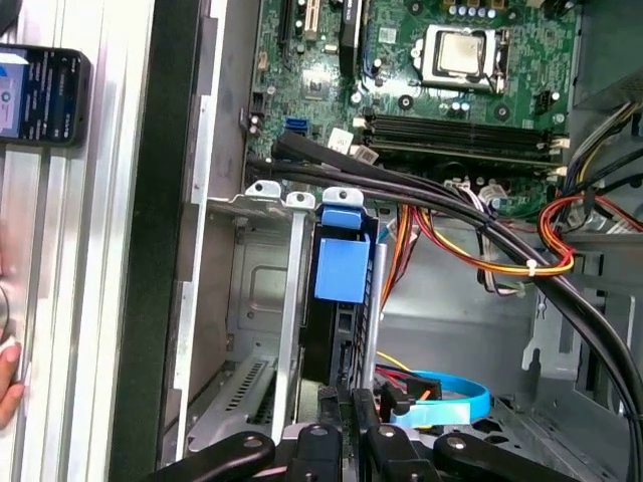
### Is point (68, 186) or is the disk at (341, 302) the farther one from the camera?
[A] the disk at (341, 302) [B] point (68, 186)
B

### Work out how far point (114, 302) is from the camera's viewpoint.
[A] 334 mm [B] 500 mm [C] 750 mm [D] 223 mm
A

### Depth to point (547, 123), please.
[A] 305 mm [B] 552 mm [C] 169 mm
A

### Estimate the depth separation of point (276, 98) relative to point (512, 447).
[A] 95 mm [B] 40 mm [C] 61 mm [D] 26 mm
C

### So how far away from us is point (99, 457) in this picture?
[A] 575 mm [B] 333 mm [C] 994 mm [D] 1719 mm
B

### Distance from the disk at (341, 302) to point (99, 457)?
[A] 295 mm [B] 675 mm [C] 446 mm
A

### If I'm looking through this camera, how far away is point (429, 343)?
[A] 518 mm [B] 325 mm
B

### Say how far point (429, 343) is from point (547, 123).
[A] 384 mm [B] 197 mm [C] 101 mm [D] 52 mm
B

